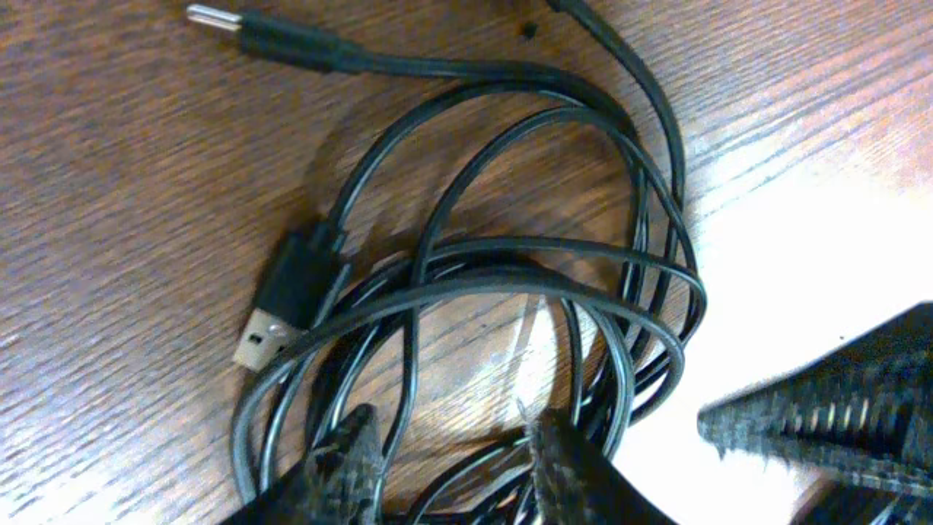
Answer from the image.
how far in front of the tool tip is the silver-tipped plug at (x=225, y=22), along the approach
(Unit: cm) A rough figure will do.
about 2 cm

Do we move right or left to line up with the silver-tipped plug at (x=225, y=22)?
left

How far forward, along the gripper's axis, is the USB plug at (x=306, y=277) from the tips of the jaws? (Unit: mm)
about 20 mm

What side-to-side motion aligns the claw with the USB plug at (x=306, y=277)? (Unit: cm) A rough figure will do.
left: 3 cm

